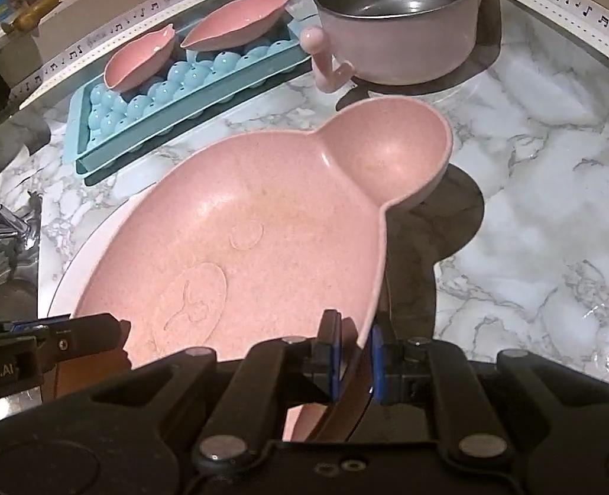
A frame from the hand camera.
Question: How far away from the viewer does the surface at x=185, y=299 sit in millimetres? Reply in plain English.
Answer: 216 mm or so.

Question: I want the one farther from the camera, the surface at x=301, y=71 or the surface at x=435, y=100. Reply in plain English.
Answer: The more distant is the surface at x=301, y=71.

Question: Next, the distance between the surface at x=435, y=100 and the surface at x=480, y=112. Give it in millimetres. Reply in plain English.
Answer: About 35 mm, straight-line.

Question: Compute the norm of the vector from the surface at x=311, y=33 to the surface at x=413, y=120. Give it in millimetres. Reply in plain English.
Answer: Roughly 105 mm.

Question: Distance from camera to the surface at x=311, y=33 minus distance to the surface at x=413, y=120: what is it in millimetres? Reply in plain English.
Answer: It's 58 mm farther away.

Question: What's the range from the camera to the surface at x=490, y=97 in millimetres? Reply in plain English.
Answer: Roughly 287 mm.

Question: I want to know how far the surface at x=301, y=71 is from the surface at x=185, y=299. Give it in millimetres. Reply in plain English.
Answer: It's about 239 mm.

